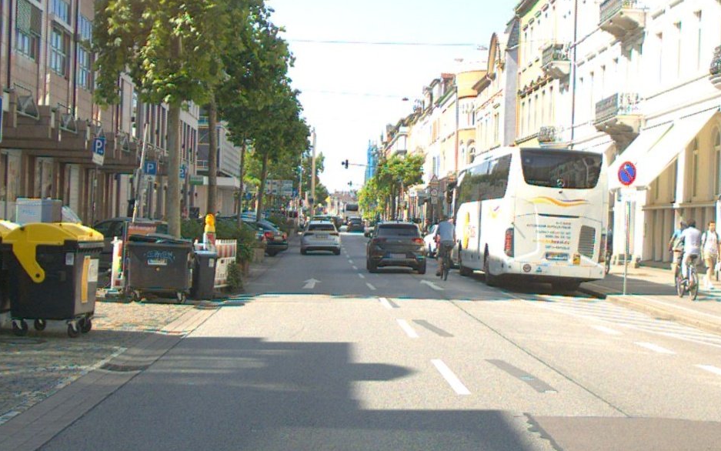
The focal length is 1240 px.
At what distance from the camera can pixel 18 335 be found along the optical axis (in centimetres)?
1632

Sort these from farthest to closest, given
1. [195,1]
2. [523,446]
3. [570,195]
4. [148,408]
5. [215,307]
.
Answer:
[570,195]
[195,1]
[215,307]
[148,408]
[523,446]

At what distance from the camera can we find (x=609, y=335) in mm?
18104

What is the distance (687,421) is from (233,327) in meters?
9.68

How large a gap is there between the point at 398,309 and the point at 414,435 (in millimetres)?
13136

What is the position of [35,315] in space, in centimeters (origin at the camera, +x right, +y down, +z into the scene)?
(-432, 114, 1646)

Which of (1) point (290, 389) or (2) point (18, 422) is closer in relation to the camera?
(2) point (18, 422)

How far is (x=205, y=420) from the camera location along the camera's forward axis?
957cm

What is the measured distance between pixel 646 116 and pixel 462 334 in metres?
32.8

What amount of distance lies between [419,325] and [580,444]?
1003 centimetres

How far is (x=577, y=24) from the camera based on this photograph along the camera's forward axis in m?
61.6

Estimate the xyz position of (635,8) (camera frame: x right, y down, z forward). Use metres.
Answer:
(10.67, -8.03, 48.23)

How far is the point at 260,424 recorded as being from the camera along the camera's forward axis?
30.7 feet

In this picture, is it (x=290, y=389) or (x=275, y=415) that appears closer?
(x=275, y=415)

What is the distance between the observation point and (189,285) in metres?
23.5

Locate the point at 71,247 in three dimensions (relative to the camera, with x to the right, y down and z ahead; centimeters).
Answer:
(-382, 27, 1642)

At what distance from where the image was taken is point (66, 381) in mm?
11895

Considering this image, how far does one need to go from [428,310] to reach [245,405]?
11.5m

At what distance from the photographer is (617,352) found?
49.9 ft

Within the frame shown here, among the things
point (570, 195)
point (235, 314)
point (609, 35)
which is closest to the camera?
point (235, 314)

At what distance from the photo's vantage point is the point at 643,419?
9.73 meters

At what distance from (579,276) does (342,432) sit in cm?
2296
